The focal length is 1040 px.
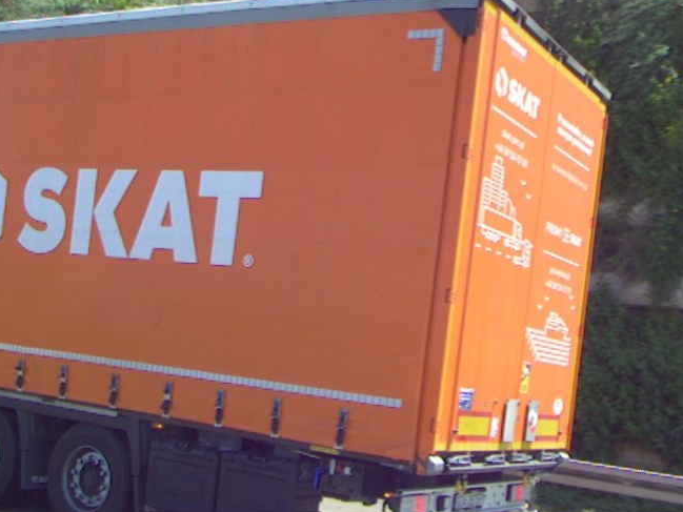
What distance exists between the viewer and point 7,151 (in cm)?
896

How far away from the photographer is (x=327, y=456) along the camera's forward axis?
7.26 m

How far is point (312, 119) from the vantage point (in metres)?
7.33

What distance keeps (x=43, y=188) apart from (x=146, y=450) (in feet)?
7.37

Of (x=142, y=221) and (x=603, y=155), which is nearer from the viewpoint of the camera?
(x=603, y=155)

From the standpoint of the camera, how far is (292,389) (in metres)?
7.06

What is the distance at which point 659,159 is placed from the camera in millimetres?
7508

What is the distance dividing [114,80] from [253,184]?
1662 millimetres

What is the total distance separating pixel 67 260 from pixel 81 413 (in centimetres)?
120

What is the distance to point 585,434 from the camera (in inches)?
265

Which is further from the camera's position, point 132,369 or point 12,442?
point 12,442

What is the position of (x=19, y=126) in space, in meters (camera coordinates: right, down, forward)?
(-2.70, -1.02, 8.94)

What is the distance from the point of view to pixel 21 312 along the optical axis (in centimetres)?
863

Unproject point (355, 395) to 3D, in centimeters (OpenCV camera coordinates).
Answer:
(9, 89, 677)

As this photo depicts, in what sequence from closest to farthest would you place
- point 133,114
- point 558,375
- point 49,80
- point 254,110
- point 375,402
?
point 558,375
point 375,402
point 254,110
point 133,114
point 49,80

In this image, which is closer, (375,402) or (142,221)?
(375,402)

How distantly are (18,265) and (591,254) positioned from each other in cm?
484

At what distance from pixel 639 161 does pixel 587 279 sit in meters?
1.17

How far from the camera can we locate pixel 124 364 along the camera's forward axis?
7.93m

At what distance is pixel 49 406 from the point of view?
835 centimetres

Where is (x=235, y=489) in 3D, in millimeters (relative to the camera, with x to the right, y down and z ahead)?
(-757, 1606, 7284)

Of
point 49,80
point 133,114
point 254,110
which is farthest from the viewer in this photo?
point 49,80

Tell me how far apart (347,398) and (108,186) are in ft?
9.19
